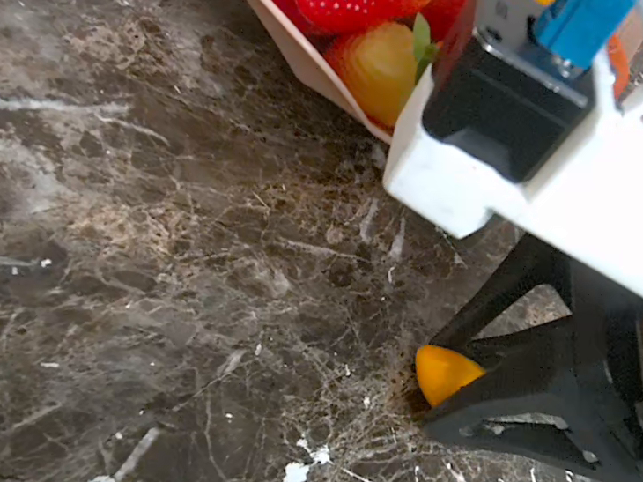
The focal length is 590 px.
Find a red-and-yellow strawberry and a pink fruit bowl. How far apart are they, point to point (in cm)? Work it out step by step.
Red-and-yellow strawberry: at (370, 57), depth ~ 21.4 cm
Pink fruit bowl: at (299, 50), depth ~ 19.7 cm
Difference in the image plane ~ 2.4 cm
Depth difference = 21.4 - 19.7 = 1.7 cm
Distance = sqrt(difference in the image plane**2 + depth difference**2) = sqrt(2.4**2 + 1.7**2) = 2.9 cm
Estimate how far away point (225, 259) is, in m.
0.224
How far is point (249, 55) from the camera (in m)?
0.267
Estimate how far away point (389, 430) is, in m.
0.232
